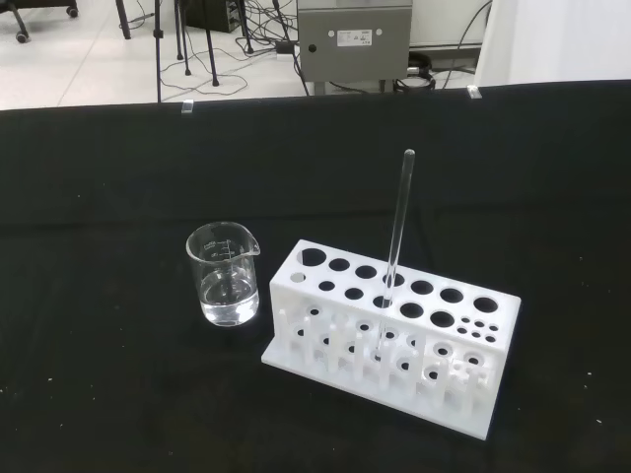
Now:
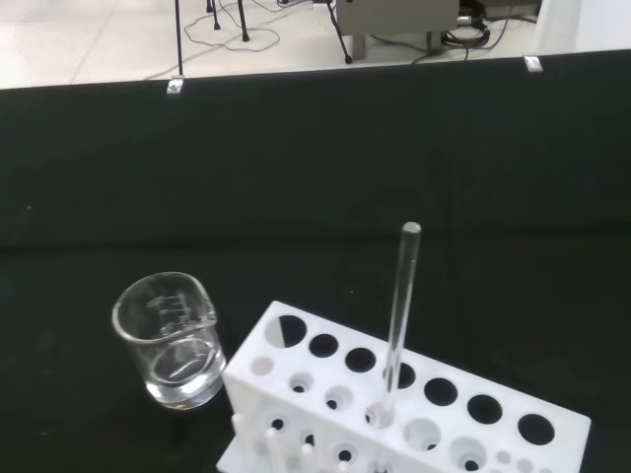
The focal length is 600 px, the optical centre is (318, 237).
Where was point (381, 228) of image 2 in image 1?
[366, 207]
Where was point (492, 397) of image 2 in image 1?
[456, 289]
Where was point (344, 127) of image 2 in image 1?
[331, 138]
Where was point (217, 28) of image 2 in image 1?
[188, 73]
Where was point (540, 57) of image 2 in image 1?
[480, 88]
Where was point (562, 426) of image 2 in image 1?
[502, 302]
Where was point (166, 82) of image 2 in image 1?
[179, 104]
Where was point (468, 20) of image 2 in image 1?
[417, 70]
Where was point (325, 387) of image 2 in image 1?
[344, 288]
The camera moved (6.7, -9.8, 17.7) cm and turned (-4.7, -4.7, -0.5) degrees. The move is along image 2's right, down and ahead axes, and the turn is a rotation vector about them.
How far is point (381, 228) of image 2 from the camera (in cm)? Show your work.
Match in image 1: (366, 207)
Lens distortion: small
Without the rotation = (366, 207) rotated by (4.7, 4.7, 0.5) degrees = (417, 157)
Disparity in y = 157 − 228 = -71 px
Pixels from centre = 157 − 237 = -80 px
Depth = (focal length × move down − pixels from centre × move ahead) ÷ disparity = (600 × (-9.8) − (-80) × 17.7) ÷ (-71) = (-5880 − (-1416)) ÷ (-71) = -4464 ÷ (-71) = 62.9 cm
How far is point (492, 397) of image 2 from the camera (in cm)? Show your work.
Match in image 1: (456, 289)
Lens distortion: small
Without the rotation = (456, 289) rotated by (4.7, 4.7, 0.5) degrees = (508, 242)
Disparity in y = 242 − 397 = -155 px
Pixels from centre = 242 − 237 = 5 px
Depth = (focal length × move down − pixels from centre × move ahead) ÷ disparity = (600 × (-9.8) − 5 × 17.7) ÷ (-155) = (-5880 − 88.5) ÷ (-155) = -5968.5 ÷ (-155) = 38.5 cm
